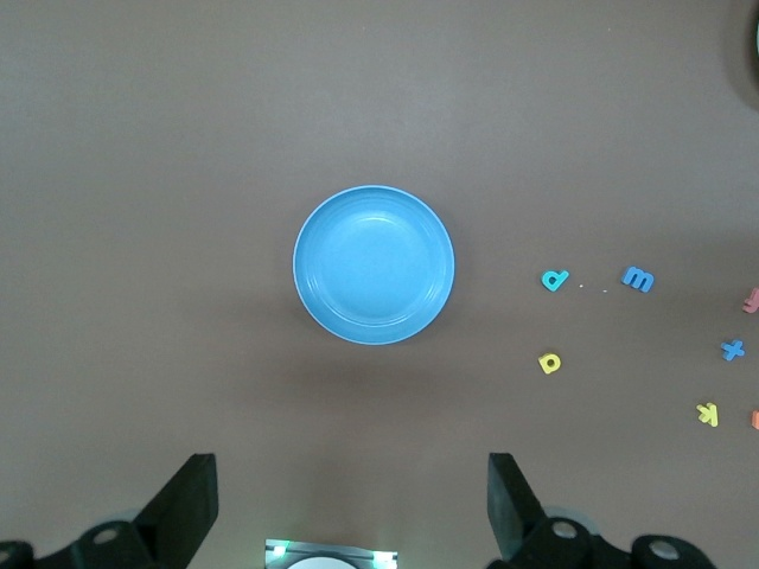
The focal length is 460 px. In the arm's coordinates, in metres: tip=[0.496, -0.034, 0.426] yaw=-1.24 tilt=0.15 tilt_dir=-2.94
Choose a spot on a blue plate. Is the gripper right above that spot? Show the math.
Blue plate: pixel (372, 260)
Where the gripper would land: (381, 261)
Error right in the picture: about -0.010 m
Error up in the picture: about 0.001 m
Picture right, in the arm's axes = (cos(yaw), sin(yaw)) = (cos(-1.24), sin(-1.24)) = (0.325, -0.946)
Picture up, in the arm's axes = (-sin(yaw), cos(yaw)) = (0.946, 0.325)
Move = error right * picture right + error up * picture up = -0.010 * (0.325, -0.946) + 0.001 * (0.946, 0.325) = (-0.002, 0.010) m
Target = tip + move = (0.496, -0.034) + (-0.002, 0.010) = (0.494, -0.024) m
Distance to move = sqrt((-0.002)^2 + 0.010^2) = 0.010 m
Lined up (within 0.02 m)? 0.010 < 0.02, so yes
